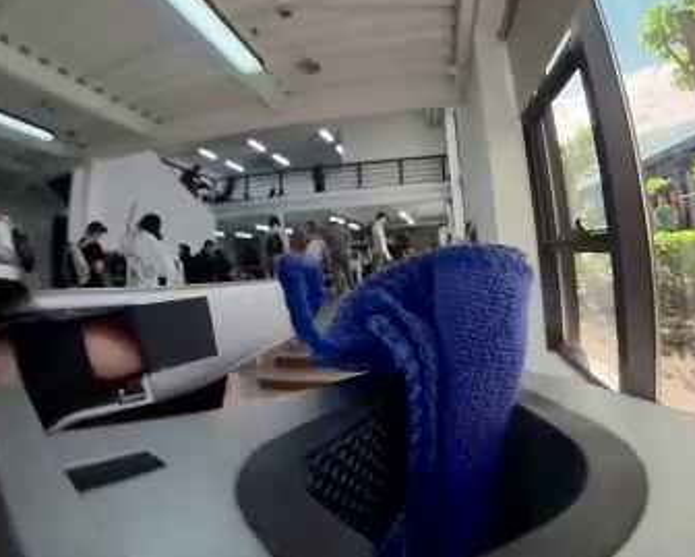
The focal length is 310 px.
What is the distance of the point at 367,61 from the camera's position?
2575mm

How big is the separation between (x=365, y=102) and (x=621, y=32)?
9.126ft

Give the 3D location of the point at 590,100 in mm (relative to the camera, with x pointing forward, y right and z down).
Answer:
(779, 869, -639)

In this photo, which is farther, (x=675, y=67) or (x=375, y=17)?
(x=375, y=17)

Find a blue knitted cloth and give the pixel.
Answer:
(443, 348)

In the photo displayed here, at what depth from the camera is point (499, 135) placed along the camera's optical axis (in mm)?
1691

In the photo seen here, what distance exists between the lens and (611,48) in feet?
2.191

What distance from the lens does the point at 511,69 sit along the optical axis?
5.231 ft

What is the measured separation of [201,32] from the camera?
1.701 m

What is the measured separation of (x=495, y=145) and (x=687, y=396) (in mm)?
1704

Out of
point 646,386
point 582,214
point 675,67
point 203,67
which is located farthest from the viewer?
point 203,67

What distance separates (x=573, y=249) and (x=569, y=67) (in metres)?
0.925

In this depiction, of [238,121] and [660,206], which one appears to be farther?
[238,121]

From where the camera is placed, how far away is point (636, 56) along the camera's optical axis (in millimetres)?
599

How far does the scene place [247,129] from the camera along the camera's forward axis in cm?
353.8

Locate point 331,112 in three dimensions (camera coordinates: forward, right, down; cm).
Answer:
(320.7, -25.1, -179.9)

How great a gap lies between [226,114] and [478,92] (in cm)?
306.8

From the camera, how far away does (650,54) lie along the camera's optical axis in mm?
532
